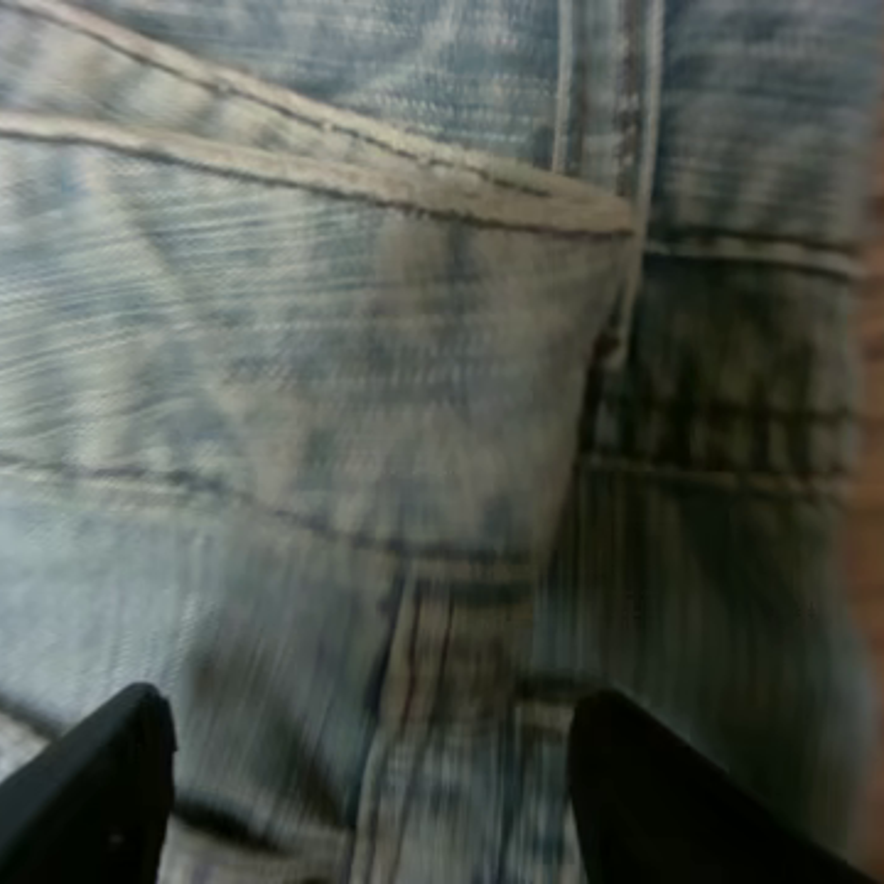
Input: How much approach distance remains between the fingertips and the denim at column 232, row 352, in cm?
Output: 4.0 cm forward.
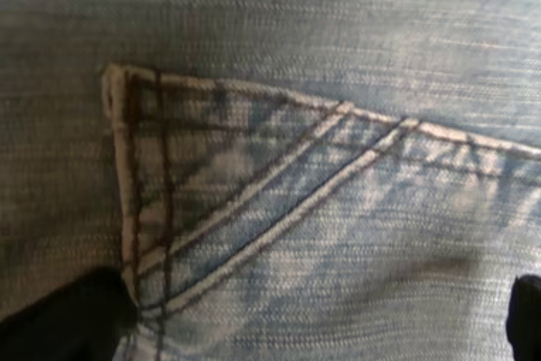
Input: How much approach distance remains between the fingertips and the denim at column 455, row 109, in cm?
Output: 3.1 cm forward.
